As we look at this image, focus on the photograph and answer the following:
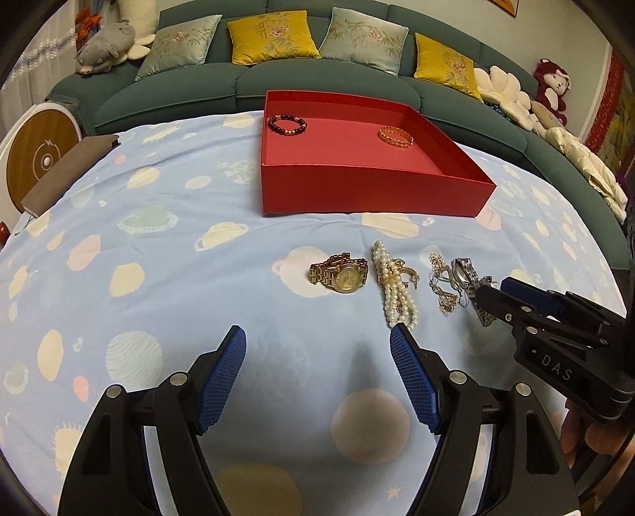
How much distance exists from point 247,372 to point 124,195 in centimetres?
23.9

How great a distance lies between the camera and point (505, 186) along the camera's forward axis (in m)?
0.319

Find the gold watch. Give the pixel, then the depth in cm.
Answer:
(342, 273), 16.1 cm

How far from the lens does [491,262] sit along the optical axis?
203 mm

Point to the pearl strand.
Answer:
(394,284)

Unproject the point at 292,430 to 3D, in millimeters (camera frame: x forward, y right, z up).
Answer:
(111, -14, -88)

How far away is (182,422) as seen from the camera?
53 millimetres

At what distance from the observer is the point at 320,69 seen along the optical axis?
2.401ft

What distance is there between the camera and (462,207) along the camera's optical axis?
0.226 metres

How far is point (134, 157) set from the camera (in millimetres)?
250

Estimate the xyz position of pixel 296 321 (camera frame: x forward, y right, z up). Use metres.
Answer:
(0.151, -0.014, -0.034)

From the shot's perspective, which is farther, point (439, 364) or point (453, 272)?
point (453, 272)

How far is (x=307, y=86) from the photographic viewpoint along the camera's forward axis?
27.34 inches

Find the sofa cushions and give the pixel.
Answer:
(272,38)

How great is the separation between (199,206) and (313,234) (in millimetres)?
109

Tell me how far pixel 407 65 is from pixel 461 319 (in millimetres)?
1413

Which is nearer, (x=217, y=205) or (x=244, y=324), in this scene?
(x=244, y=324)

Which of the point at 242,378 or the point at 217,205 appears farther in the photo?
the point at 217,205

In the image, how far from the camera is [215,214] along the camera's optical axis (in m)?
0.197

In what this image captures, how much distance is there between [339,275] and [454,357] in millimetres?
100
